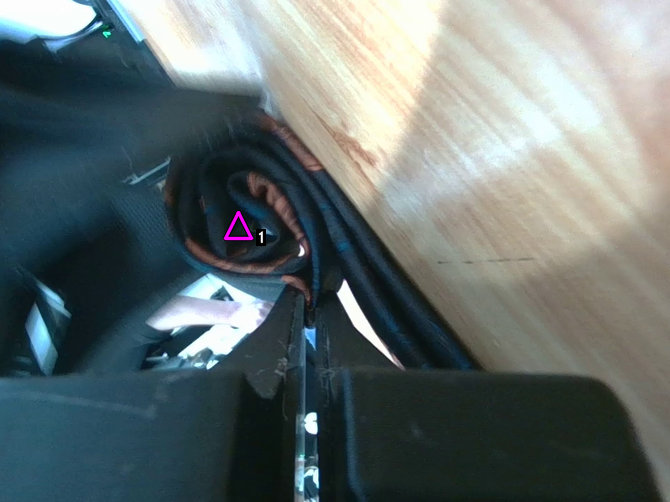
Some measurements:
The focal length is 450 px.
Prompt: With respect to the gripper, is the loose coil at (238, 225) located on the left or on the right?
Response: left

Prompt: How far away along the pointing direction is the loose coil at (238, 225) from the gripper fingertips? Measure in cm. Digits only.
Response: 2.3

